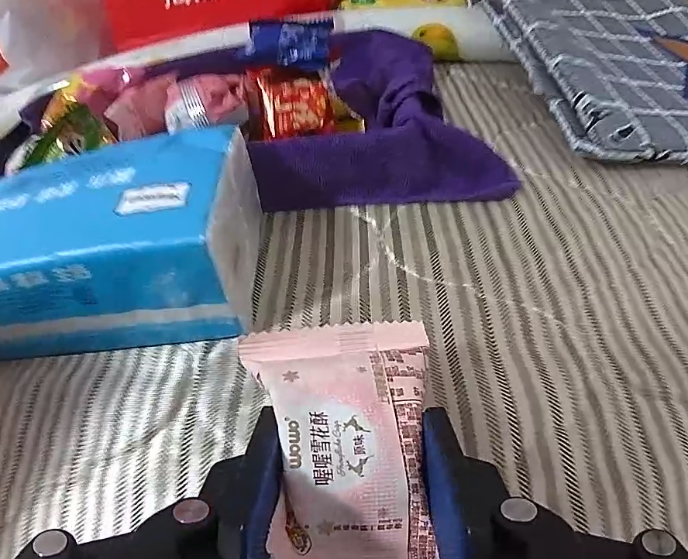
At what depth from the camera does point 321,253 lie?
8.74 inches

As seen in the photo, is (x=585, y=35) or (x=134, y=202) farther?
(x=585, y=35)

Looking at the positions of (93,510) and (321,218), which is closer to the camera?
(93,510)

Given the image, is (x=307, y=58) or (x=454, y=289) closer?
(x=454, y=289)

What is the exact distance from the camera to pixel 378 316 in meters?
0.19

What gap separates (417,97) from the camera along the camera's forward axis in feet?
0.84

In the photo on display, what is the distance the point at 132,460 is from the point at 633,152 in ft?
0.97

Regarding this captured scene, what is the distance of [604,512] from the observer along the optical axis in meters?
0.12

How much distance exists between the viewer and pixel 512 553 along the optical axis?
6.8 cm

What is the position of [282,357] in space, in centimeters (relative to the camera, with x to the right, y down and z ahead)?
(-1.6, 2.0, 12.4)

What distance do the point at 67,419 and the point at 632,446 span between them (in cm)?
21.4

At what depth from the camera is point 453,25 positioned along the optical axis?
14.69 inches

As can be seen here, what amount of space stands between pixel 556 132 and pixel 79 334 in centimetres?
30.6

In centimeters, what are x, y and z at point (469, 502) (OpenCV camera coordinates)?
(2.3, 4.1, 7.9)

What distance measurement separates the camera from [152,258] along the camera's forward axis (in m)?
0.15

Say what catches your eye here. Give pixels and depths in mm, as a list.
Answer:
- pale pink square snack pouch (349, 450): 104 mm
- blue tissue pack (88, 240): 154 mm

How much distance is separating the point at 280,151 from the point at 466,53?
253 millimetres

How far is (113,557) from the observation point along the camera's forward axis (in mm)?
67
